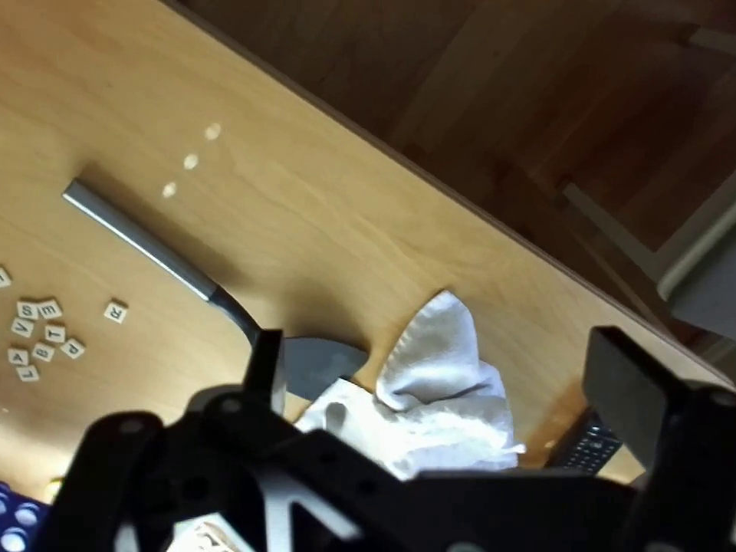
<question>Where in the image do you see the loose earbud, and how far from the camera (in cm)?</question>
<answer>Not in this picture</answer>
